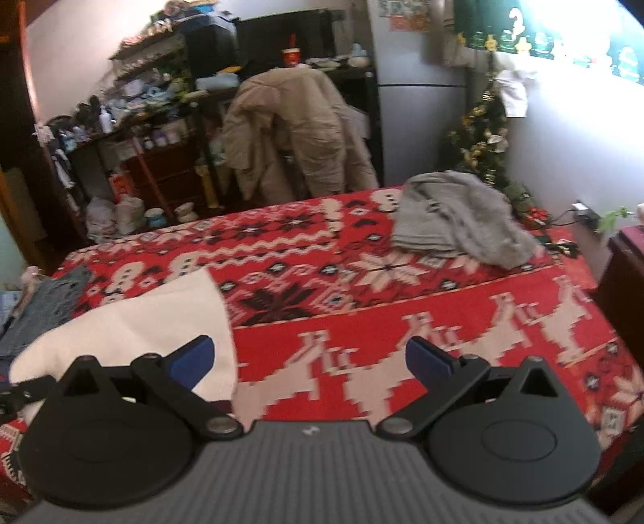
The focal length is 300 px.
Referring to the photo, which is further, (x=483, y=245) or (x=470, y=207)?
(x=470, y=207)

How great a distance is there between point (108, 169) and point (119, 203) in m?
0.615

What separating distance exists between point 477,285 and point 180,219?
70.51 inches

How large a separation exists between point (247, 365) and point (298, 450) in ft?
0.861

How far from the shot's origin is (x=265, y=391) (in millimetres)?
266

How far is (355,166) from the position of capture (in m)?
1.128

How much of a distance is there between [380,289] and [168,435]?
1.071 ft

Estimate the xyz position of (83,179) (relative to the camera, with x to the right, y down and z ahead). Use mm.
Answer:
(-1796, -684, 1793)

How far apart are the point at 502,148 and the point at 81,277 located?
1.587m

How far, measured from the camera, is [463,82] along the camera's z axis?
4.039 ft

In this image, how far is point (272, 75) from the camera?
3.036 ft

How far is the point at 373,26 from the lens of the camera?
1.086 meters

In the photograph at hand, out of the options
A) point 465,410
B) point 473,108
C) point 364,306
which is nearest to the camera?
point 465,410

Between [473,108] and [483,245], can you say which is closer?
[483,245]

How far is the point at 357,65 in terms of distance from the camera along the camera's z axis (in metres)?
1.276

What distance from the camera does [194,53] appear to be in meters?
1.262

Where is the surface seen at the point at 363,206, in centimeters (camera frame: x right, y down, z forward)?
(9.6, -10.7, 52.6)

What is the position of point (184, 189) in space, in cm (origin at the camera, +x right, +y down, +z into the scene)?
(-80.4, -49.0, 175.5)

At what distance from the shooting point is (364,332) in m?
0.306

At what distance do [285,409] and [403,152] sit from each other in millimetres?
1551

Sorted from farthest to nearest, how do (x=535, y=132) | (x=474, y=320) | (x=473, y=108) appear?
(x=473, y=108) > (x=535, y=132) > (x=474, y=320)

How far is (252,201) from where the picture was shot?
1336 mm

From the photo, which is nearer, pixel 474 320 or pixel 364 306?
pixel 474 320
